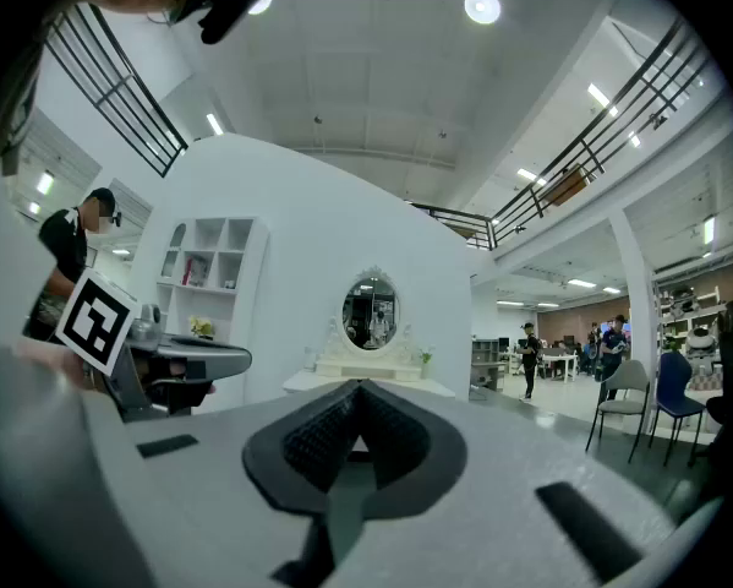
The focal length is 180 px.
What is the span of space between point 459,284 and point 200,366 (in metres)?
1.78

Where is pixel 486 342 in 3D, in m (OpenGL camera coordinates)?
(3.231, -1.311, -4.409)

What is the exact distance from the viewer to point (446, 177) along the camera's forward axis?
5.06m

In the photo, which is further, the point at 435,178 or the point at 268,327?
the point at 435,178

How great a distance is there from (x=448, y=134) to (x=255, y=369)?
243.19 inches

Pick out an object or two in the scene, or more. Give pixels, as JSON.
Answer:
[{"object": "mirror", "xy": [368, 310]}]

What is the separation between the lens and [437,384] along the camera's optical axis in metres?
1.16

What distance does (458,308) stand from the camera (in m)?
1.54

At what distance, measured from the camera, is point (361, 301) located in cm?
147.6

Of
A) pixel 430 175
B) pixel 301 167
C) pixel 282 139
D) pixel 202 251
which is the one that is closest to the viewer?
pixel 202 251

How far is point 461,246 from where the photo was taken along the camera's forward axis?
1685mm

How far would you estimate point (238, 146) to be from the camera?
5.379 ft

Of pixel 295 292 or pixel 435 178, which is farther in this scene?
pixel 435 178

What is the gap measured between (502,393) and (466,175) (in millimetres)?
5754

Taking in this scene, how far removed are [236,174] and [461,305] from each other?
8.877ft

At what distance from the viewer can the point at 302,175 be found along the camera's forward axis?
1659 millimetres

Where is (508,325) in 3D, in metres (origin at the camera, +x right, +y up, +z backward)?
(4.419, -0.989, -4.913)

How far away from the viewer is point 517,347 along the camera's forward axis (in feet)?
15.84
